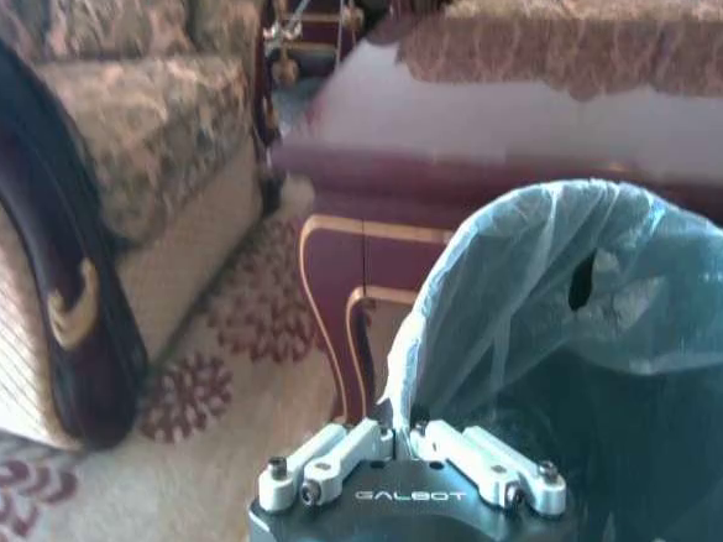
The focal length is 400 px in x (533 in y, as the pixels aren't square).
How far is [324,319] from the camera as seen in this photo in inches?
30.07

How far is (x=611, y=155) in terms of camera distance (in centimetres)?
50.5

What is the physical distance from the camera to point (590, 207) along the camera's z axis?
26.8cm

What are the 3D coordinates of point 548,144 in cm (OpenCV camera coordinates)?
(25.0, -12.8, 53.1)

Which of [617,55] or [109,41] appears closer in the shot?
[617,55]

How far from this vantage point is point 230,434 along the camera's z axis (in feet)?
2.881

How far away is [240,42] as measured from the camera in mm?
1216

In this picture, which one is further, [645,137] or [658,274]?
[645,137]

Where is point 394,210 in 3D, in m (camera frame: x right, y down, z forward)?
(0.053, -0.071, 0.635)

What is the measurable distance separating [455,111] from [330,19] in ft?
4.516

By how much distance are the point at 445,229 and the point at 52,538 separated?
81.3 centimetres

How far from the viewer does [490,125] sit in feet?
1.892

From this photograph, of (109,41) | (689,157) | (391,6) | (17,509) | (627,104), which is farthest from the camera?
(391,6)

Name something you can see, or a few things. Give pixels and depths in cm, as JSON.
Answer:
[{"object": "pale liner", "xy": [595, 302], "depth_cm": 28.7}]

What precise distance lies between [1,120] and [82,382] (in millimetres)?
360

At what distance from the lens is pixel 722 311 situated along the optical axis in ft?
0.821

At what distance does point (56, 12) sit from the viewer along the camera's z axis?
116.9cm

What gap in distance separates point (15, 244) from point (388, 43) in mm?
767
